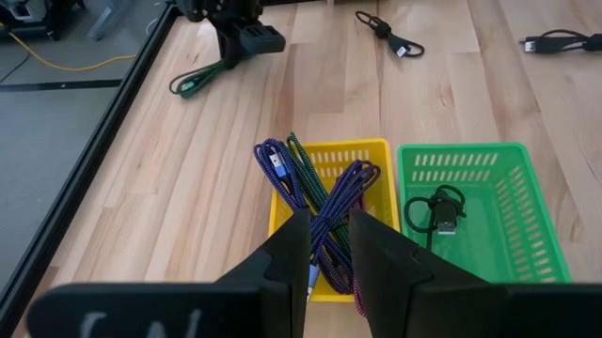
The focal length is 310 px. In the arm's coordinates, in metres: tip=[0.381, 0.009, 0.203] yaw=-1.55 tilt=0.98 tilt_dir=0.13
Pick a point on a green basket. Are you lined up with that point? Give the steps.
Green basket: pixel (502, 245)
Going straight down, the gripper lands at: (354, 324)
Gap right in the picture ~ 0.145 m
Gap up in the picture ~ 0.062 m
Picture right, in the arm's axes = (cos(yaw), sin(yaw)) = (cos(-1.55), sin(-1.55)) = (0.021, -1.000)
Picture up, in the arm's axes = (-sin(yaw), cos(yaw)) = (1.000, 0.021)
Move = gap right * picture right + gap up * picture up = 0.145 * (0.021, -1.000) + 0.062 * (1.000, 0.021) = (0.065, -0.144) m
New position = tip + move = (0.381, 0.009) + (0.065, -0.144) = (0.446, -0.135) m
Distance to move = sqrt(0.065**2 + (-0.144)**2) = 0.158 m
Lined up (within 0.02 m)? 0.158 >= 0.02, so no
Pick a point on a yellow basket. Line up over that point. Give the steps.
Yellow basket: pixel (333, 155)
Going straight down, the gripper lands at: (354, 324)
Gap right in the picture ~ -0.005 m
Gap up in the picture ~ 0.151 m
Picture right, in the arm's axes = (cos(yaw), sin(yaw)) = (cos(-1.55), sin(-1.55)) = (0.021, -1.000)
Picture up, in the arm's axes = (-sin(yaw), cos(yaw)) = (1.000, 0.021)
Move = gap right * picture right + gap up * picture up = -0.005 * (0.021, -1.000) + 0.151 * (1.000, 0.021) = (0.151, 0.008) m
New position = tip + move = (0.381, 0.009) + (0.151, 0.008) = (0.532, 0.017) m
Distance to move = sqrt(0.151**2 + 0.008**2) = 0.151 m
Lined up before the move (within 0.02 m)? 0.151 >= 0.02, so no
